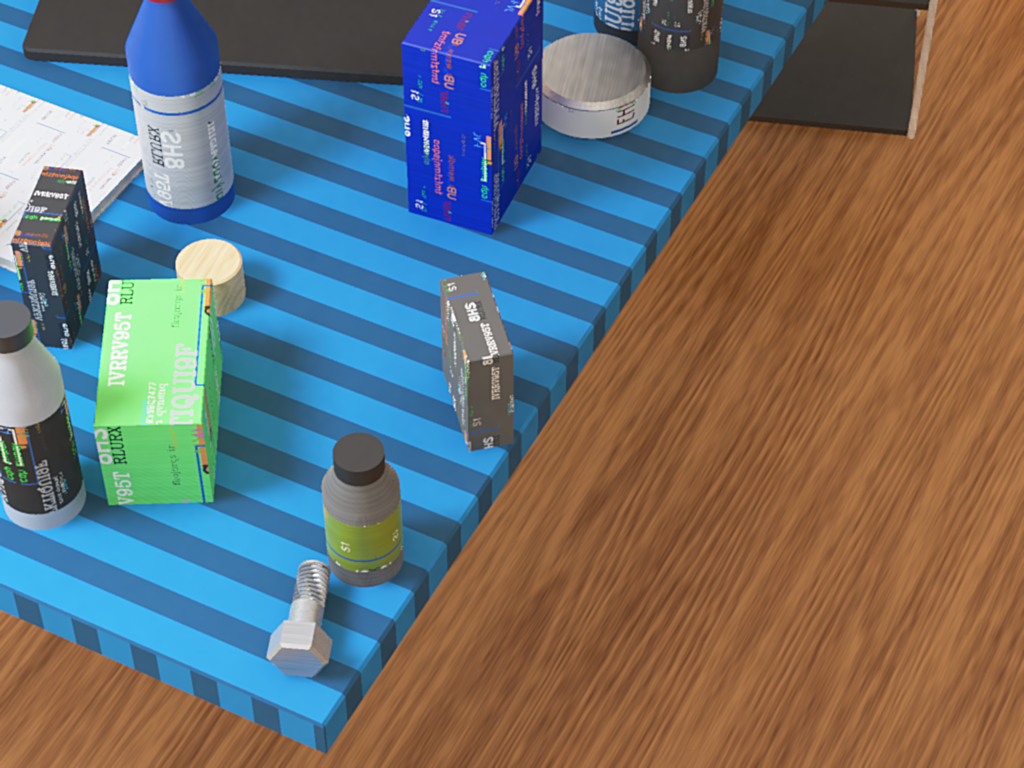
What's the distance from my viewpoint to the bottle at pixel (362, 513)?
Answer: 135 cm
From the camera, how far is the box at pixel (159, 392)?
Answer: 140 cm
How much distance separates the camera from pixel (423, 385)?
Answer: 151 cm
